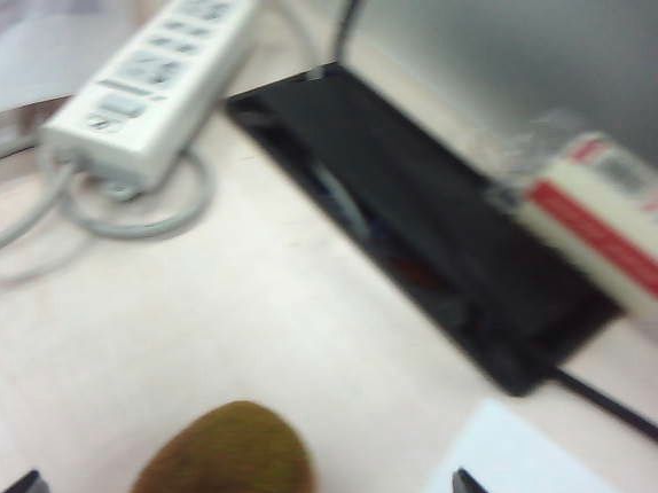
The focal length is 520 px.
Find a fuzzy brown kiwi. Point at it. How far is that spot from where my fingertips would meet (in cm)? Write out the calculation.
Where the fingertips would meet: pixel (249, 476), depth ≈ 9.6 cm
Fuzzy brown kiwi: pixel (228, 486), depth ≈ 17.1 cm
Forward = object depth − fingertip depth = 17.1 − 9.6 = 7.5 cm
Right of the fingertips ≈ -1.4 cm
Down from the fingertips ≈ 3.3 cm
Straight-line distance = √(forward² + right² + down²) = √(7.5² + (-1.4)² + 3.3²) = 8.3 cm
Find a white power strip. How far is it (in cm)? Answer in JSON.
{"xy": [126, 125], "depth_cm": 28.2}
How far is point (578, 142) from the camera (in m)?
0.275
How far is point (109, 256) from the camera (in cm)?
28.2
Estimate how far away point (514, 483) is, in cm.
22.9
